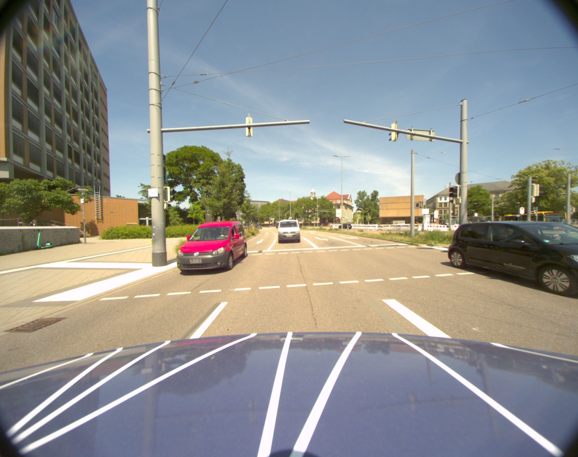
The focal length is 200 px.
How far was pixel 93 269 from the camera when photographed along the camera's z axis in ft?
25.9

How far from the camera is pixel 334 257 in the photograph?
32.4 feet

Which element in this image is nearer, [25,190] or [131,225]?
[25,190]

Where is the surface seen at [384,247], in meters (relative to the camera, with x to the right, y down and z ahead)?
(6.17, 1.19, 13.01)

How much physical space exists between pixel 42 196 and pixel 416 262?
3248 cm

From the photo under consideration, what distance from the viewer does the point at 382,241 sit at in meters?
16.7

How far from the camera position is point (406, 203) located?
46.4 m

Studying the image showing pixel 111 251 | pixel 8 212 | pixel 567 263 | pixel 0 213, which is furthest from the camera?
pixel 0 213

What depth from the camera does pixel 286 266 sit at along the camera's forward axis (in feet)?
26.7

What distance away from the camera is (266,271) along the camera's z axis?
7417 mm

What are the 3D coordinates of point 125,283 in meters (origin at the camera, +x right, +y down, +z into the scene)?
(-5.01, 1.70, 6.27)

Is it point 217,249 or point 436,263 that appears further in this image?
point 436,263

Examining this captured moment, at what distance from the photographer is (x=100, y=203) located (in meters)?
26.0

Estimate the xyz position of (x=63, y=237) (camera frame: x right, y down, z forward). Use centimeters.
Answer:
(-1554, 66, 1416)

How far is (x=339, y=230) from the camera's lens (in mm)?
30632

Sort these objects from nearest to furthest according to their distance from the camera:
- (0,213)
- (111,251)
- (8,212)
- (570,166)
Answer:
(111,251)
(8,212)
(0,213)
(570,166)

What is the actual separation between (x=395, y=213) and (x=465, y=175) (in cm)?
4120

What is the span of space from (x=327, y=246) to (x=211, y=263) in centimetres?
952

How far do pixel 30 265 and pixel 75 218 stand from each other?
895 inches

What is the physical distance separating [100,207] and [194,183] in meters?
20.8

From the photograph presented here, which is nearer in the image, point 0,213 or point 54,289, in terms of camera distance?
point 54,289

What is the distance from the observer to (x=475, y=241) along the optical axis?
5.95 meters

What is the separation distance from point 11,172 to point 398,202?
193ft
